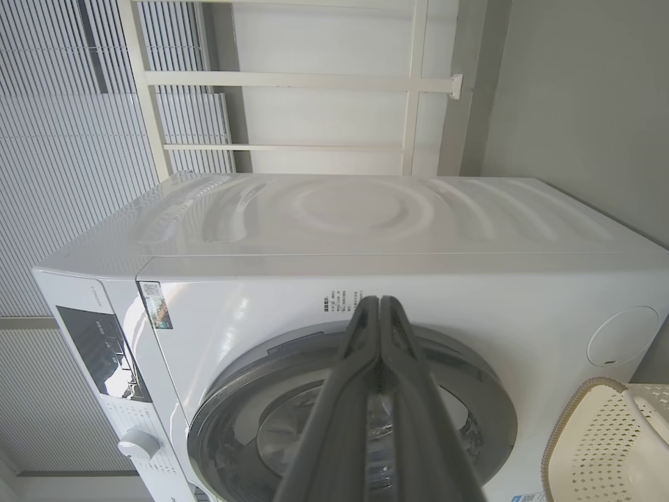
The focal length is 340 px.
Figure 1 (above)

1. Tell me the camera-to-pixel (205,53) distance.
1047 millimetres
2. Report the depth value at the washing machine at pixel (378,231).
466 millimetres
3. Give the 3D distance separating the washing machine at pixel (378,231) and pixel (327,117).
754 millimetres
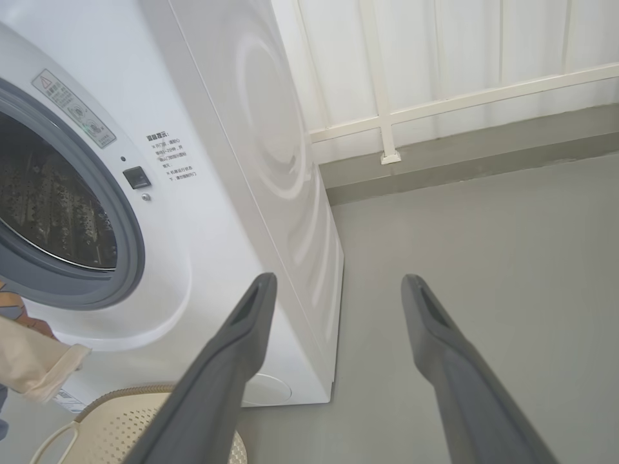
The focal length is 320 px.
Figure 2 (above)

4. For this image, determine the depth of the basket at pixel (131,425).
540 millimetres
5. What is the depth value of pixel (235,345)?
74 millimetres
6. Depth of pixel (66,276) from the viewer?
477 millimetres
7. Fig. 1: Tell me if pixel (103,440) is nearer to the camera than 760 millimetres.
no
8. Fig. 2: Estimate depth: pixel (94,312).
474 millimetres
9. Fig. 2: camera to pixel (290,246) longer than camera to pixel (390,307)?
no
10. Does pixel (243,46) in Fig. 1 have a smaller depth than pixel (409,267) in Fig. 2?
no
